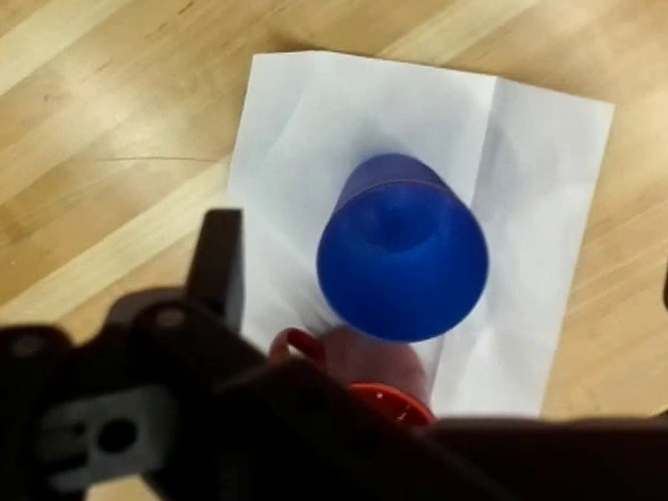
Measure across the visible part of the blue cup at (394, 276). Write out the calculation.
Real size ≈ 7.9 cm
Edges: (366, 333), (442, 181)
Size in pixels = √((442 − 366)² + (333 − 181)²) = 170 px
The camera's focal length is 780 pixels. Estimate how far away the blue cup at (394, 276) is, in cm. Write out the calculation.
Depth = focal length × real size ÷ size in pixels = 780 × 7.9 ÷ 170 = 36.2 cm
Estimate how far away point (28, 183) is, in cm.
48.1
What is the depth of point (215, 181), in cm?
47.2
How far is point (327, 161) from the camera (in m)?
0.434
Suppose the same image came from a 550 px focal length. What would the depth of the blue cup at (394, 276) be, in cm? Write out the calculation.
Depth = focal length × real size ÷ size in pixels = 550 × 7.9 ÷ 170 = 25.6 cm
